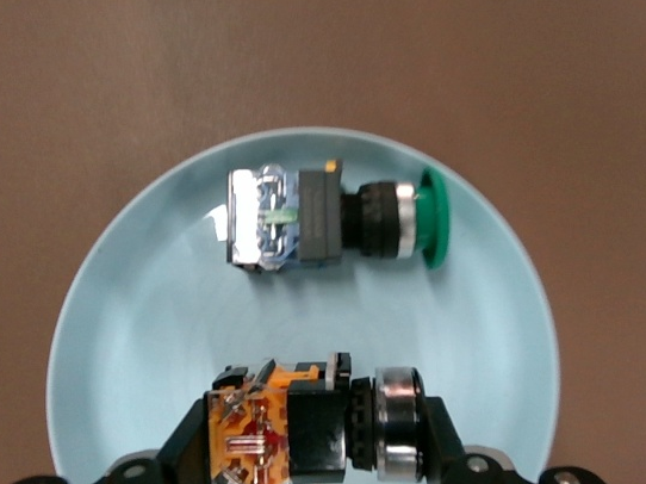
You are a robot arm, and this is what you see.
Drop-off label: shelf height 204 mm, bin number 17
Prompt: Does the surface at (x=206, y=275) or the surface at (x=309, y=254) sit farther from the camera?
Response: surface at (x=206, y=275)

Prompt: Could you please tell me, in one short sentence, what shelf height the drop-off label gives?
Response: The label gives a shelf height of 204 mm.

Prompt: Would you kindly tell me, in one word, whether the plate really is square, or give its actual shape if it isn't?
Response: Round

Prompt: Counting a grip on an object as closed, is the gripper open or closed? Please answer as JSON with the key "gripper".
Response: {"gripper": "closed"}

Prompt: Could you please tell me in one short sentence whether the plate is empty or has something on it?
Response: The plate has something on it.

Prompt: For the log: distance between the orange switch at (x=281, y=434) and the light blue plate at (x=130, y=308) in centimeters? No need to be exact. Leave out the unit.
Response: 8

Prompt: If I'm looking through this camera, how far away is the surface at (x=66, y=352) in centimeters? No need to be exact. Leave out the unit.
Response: 17

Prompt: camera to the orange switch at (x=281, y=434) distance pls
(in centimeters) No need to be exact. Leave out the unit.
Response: 14

